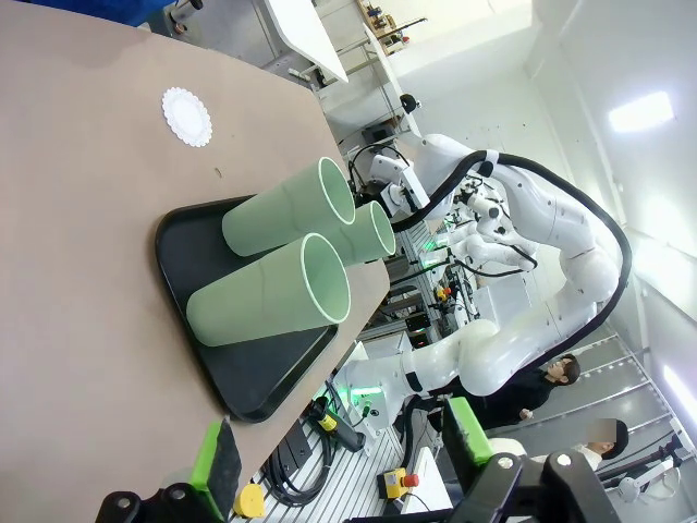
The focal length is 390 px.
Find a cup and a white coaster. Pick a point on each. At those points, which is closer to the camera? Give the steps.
Cup: at (294, 289), depth ≈ 32.2 cm
White coaster: at (185, 111), depth ≈ 45.0 cm
Compare the depths: 32.2 < 45.0
Closer: cup
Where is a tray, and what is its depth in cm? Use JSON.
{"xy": [253, 375], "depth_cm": 44.4}
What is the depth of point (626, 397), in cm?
317.0
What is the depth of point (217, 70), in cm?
53.2
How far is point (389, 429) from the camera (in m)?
1.12
